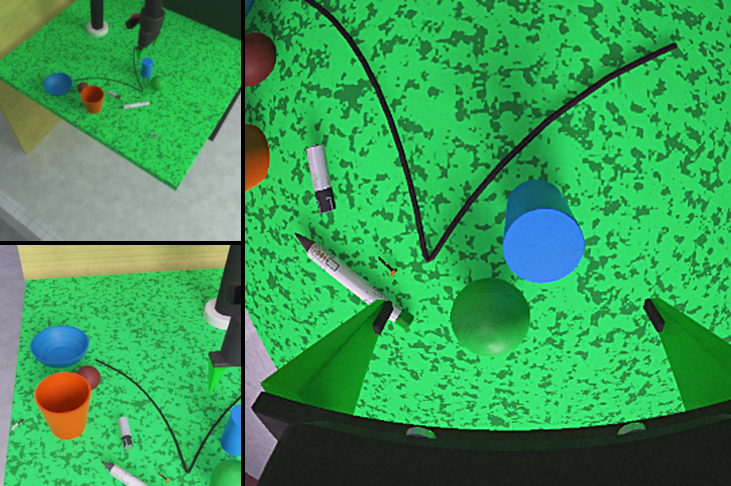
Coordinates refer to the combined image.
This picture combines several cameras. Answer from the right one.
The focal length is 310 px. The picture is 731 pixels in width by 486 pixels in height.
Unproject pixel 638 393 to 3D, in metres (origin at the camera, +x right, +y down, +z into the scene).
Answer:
(0.160, 0.163, 0.279)

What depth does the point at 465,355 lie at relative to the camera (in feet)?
0.884

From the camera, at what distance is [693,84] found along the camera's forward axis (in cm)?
16.3

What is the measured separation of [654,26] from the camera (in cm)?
15.1

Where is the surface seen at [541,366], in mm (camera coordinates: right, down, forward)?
(48, 114, 268)

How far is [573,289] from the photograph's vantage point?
233mm

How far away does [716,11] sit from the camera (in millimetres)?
136

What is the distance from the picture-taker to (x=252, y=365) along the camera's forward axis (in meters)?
1.548

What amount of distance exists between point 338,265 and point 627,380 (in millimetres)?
291

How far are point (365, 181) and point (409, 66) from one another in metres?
0.087

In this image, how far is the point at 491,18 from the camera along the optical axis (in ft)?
0.533

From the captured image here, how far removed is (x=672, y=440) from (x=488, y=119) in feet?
0.633

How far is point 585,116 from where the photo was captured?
18.3 centimetres

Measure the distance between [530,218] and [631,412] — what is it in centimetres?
29.3
